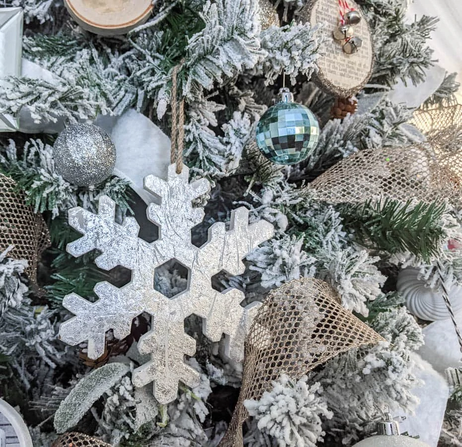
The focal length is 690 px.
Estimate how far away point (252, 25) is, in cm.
58.1
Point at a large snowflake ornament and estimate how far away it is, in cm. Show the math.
Position in the image: (143, 280)
Endpoints: (133, 381), (186, 167)
Apparent size = √((186 - 133)² + (381 - 167)²) = 220 px
True size ≈ 19.3 cm
Distance from the camera = focal length · true size / apparent size = 690 · 19.3 / 220 = 60.5 cm
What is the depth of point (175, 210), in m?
0.619
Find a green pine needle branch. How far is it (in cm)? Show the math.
Position in the image: (396, 226)
Endpoints: (342, 217), (445, 233)
Apparent size = √((445 - 342)² + (233 - 217)²) = 104 px
True size ≈ 9.9 cm
Distance from the camera = focal length · true size / apparent size = 690 · 9.9 / 104 = 65.7 cm
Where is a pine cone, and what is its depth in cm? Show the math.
Position in the image: (117, 344)
Endpoints: (86, 365), (147, 323)
Apparent size = √((147 - 86)² + (365 - 323)²) = 74 px
True size ≈ 6.7 cm
Distance from the camera = focal length · true size / apparent size = 690 · 6.7 / 74 = 62.5 cm
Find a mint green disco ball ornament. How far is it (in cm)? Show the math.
Position in the image: (287, 131)
Endpoints: (285, 164), (288, 89)
Apparent size = √((288 - 285)² + (164 - 89)²) = 75 px
True size ≈ 6.8 cm
Distance from the camera = focal length · true size / apparent size = 690 · 6.8 / 75 = 62.6 cm
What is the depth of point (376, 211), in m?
0.670
